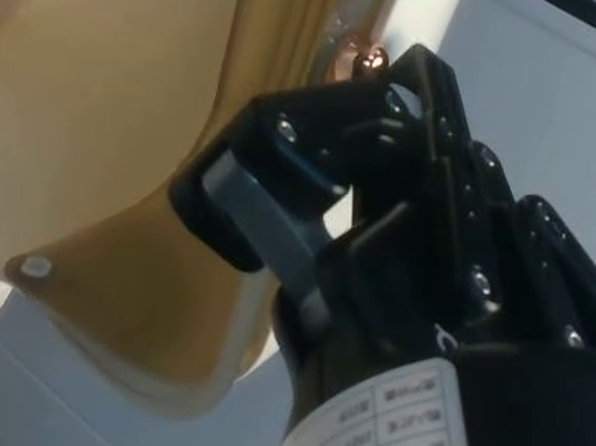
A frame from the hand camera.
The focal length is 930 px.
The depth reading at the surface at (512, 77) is 4 ft.
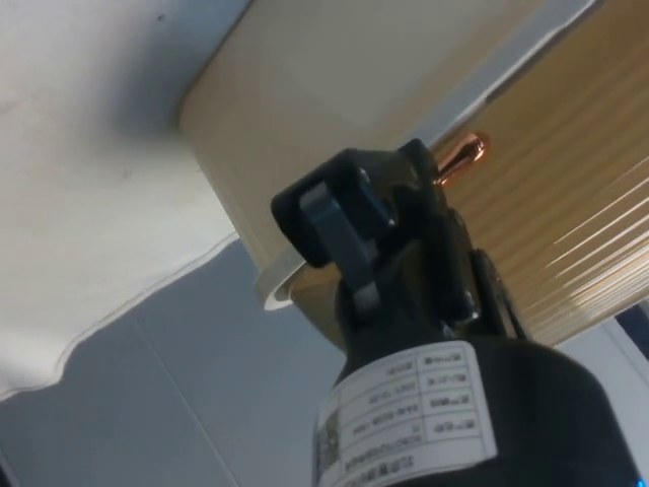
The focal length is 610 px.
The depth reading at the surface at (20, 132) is 1 ft.
